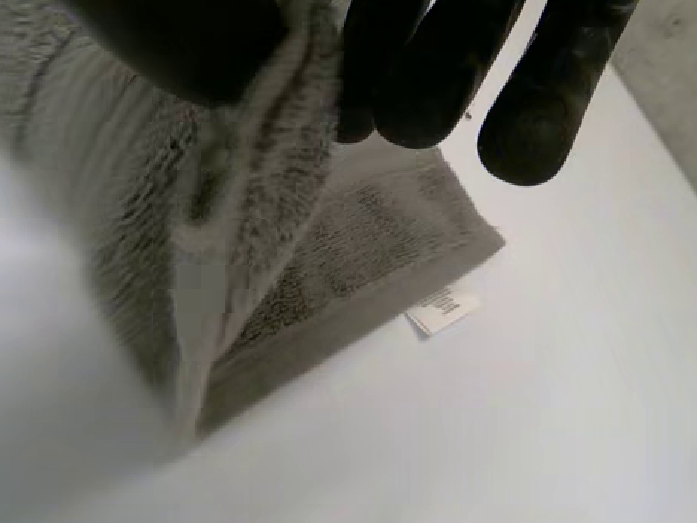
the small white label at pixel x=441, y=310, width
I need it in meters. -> 0.019 meters
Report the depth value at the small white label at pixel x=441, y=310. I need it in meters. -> 0.323 meters
